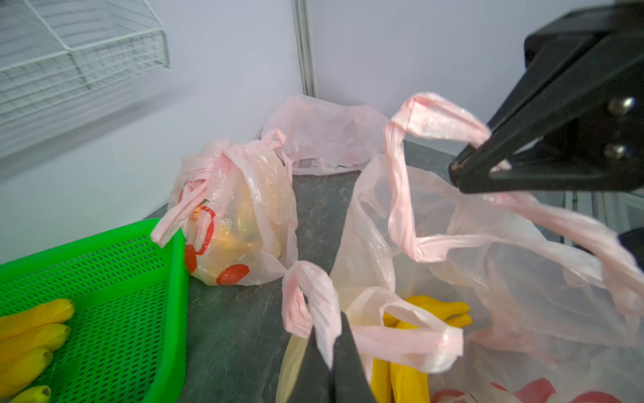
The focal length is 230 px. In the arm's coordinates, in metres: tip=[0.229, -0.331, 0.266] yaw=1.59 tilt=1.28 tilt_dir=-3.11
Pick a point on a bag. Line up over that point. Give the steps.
Bag: pixel (231, 206)
Where the gripper would land: (325, 326)
Error right in the picture ≈ -0.150 m
Error up in the picture ≈ 0.208 m
Picture right, in the arm's axes = (cos(yaw), sin(yaw)) = (cos(1.59), sin(1.59)) = (-0.019, 1.000)
Picture up, in the arm's axes = (-sin(yaw), cos(yaw)) = (-1.000, -0.019)
Move = error right × picture right + error up × picture up = -0.150 × (-0.019, 1.000) + 0.208 × (-1.000, -0.019) = (-0.205, -0.154) m
Goal = tip + move = (0.229, -0.331) + (-0.205, -0.154) = (0.024, -0.485) m
Distance to move = √((-0.205)² + (-0.154)²) = 0.256 m
Lined up already (within 0.02 m)? 0.256 ≥ 0.02, so no
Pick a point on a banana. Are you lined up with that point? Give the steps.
Banana: pixel (57, 311)
Where the gripper would land: (325, 326)
Error right in the picture ≈ -0.373 m
Error up in the picture ≈ 0.090 m
Picture right, in the arm's axes = (cos(yaw), sin(yaw)) = (cos(1.59), sin(1.59)) = (-0.019, 1.000)
Picture up, in the arm's axes = (-sin(yaw), cos(yaw)) = (-1.000, -0.019)
Move = error right × picture right + error up × picture up = -0.373 × (-0.019, 1.000) + 0.090 × (-1.000, -0.019) = (-0.083, -0.375) m
Goal = tip + move = (0.229, -0.331) + (-0.083, -0.375) = (0.146, -0.706) m
Distance to move = √((-0.083)² + (-0.375)²) = 0.384 m
Lined up (within 0.02 m)? 0.384 ≥ 0.02, so no
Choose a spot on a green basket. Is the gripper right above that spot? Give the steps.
Green basket: pixel (119, 360)
Where the gripper would land: (325, 326)
Error right in the picture ≈ -0.302 m
Error up in the picture ≈ 0.051 m (as if seen from straight overhead; perspective puts the point's pixel below the landing spot)
Picture right, in the arm's axes = (cos(yaw), sin(yaw)) = (cos(1.59), sin(1.59)) = (-0.019, 1.000)
Picture up, in the arm's axes = (-sin(yaw), cos(yaw)) = (-1.000, -0.019)
Move = error right × picture right + error up × picture up = -0.302 × (-0.019, 1.000) + 0.051 × (-1.000, -0.019) = (-0.045, -0.303) m
Goal = tip + move = (0.229, -0.331) + (-0.045, -0.303) = (0.184, -0.634) m
Distance to move = √((-0.045)² + (-0.303)²) = 0.306 m
Lined up (within 0.02 m)? 0.306 ≥ 0.02, so no
